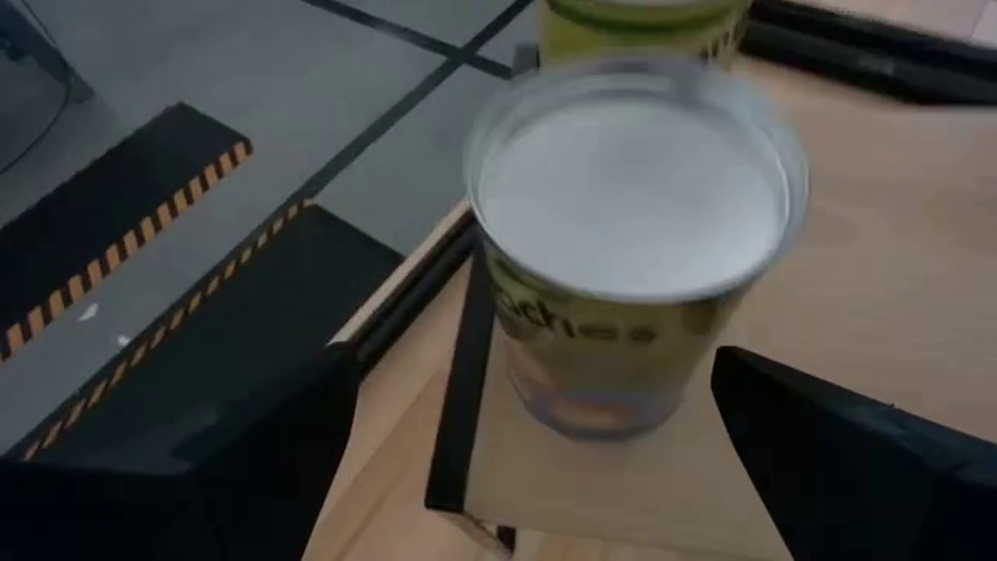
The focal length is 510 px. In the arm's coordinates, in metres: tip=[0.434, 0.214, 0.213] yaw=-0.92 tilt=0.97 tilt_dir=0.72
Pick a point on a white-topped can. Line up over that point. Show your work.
White-topped can: at (633, 248)
Where the gripper would land: (554, 465)
Offset right in the image ≈ 0.017 m
Offset up in the image ≈ 0.009 m
Image right, in the arm's axes = (cos(yaw), sin(yaw)) = (cos(-0.92), sin(-0.92)) = (0.606, -0.796)
Image up, in the arm's axes = (-sin(yaw), cos(yaw)) = (0.796, 0.606)
Move = offset right × image right + offset up × image up = 0.017 × (0.606, -0.796) + 0.009 × (0.796, 0.606) = (0.017, -0.008) m
Target = tip + move = (0.434, 0.214) + (0.017, -0.008) = (0.451, 0.206) m
Distance to move = √(0.017² + (-0.008)²) = 0.019 m
Lined up already (within 0.02 m)? 0.019 < 0.02, so yes
